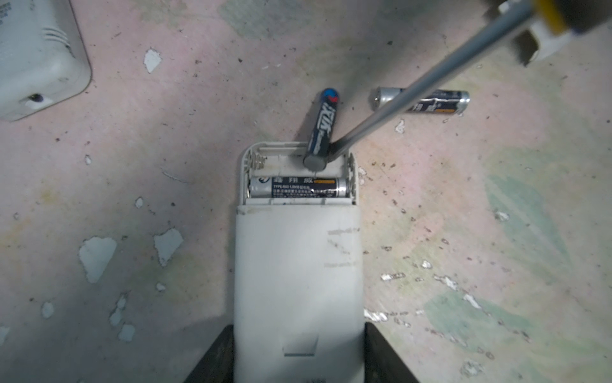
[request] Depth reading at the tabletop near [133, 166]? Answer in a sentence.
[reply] The distance between the lens and the tabletop near [133, 166] is 0.111 metres.
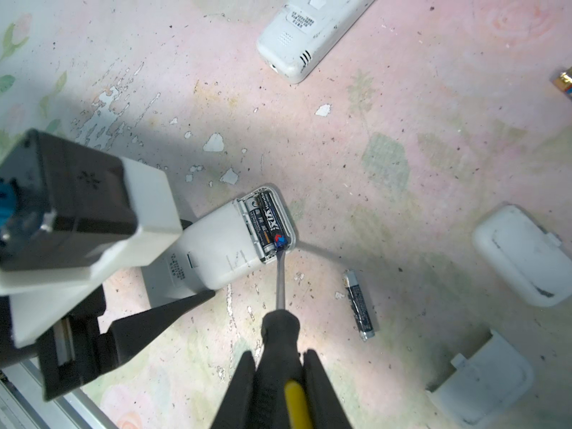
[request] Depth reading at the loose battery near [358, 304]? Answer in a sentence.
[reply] The distance between the lens and the loose battery near [358, 304] is 0.163 metres.
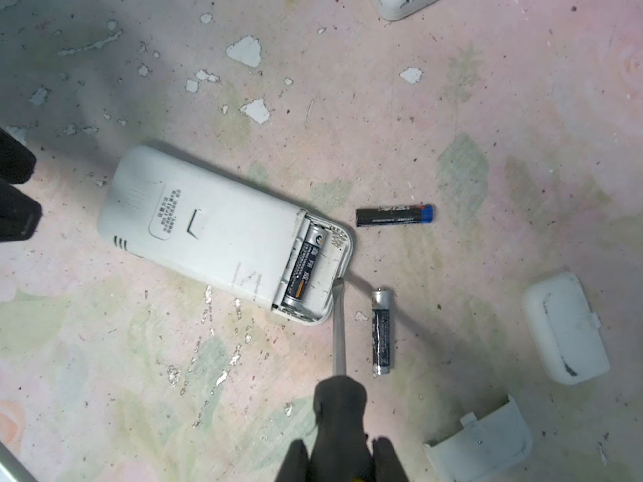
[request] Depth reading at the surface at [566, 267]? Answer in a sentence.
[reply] The distance between the lens and the surface at [566, 267] is 0.183 metres.
